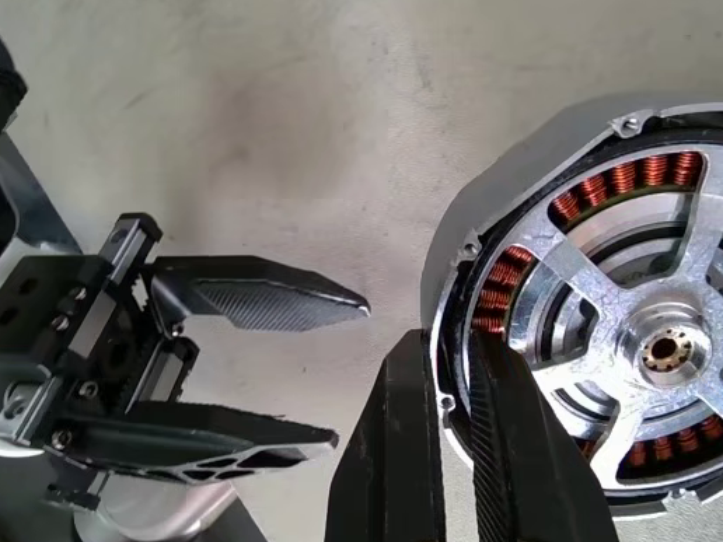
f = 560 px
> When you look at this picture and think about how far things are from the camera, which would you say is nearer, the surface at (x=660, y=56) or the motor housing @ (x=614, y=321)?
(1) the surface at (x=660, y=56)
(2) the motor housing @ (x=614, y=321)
(2) the motor housing @ (x=614, y=321)
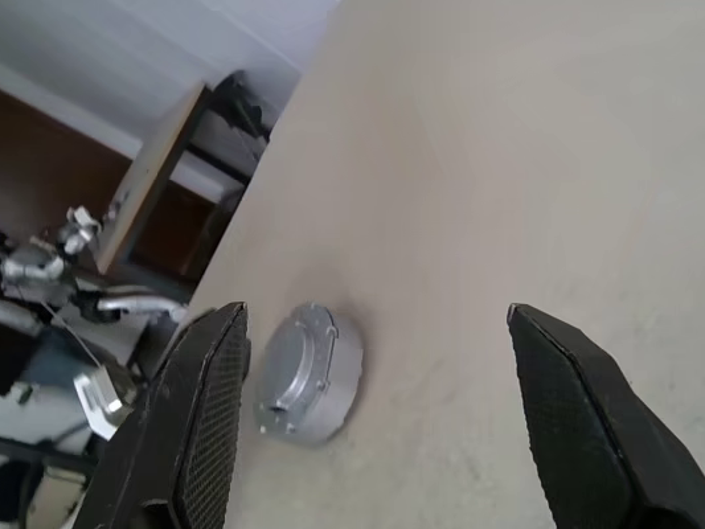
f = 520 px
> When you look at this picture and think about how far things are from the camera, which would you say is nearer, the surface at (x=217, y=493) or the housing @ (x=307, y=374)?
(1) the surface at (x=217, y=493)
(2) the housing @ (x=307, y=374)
(1) the surface at (x=217, y=493)
